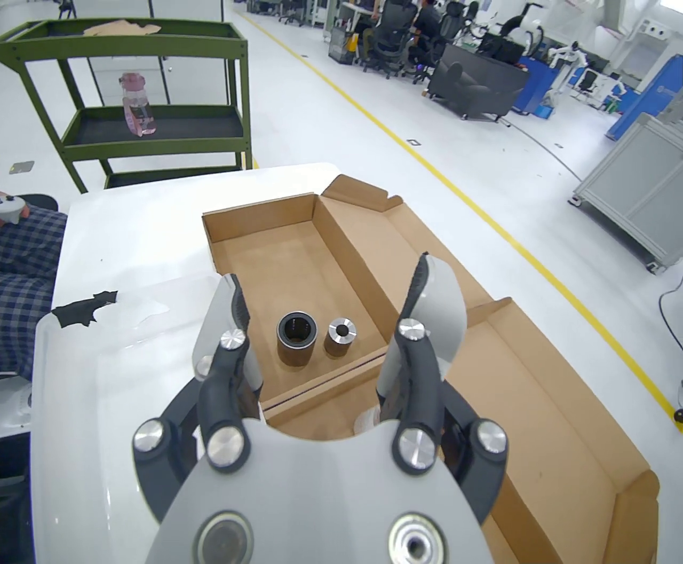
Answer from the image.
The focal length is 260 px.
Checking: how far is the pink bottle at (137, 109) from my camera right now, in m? I'd estimate 0.925 m.
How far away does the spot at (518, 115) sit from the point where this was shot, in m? Approximately 3.334 m.
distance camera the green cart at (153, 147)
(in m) The green cart at (153, 147) sits about 0.876 m away.
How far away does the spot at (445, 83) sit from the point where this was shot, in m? It's about 2.804 m away.
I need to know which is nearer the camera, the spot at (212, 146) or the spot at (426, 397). The spot at (426, 397).
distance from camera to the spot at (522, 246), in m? The depth is 1.559 m.
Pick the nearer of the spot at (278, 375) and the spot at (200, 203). Looks like the spot at (278, 375).
